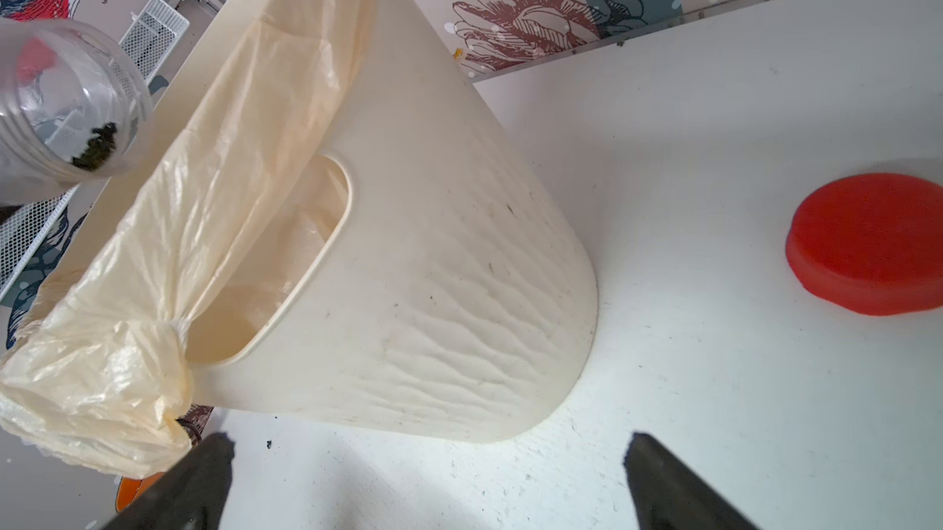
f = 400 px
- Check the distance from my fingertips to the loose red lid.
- About 27 cm from the loose red lid.
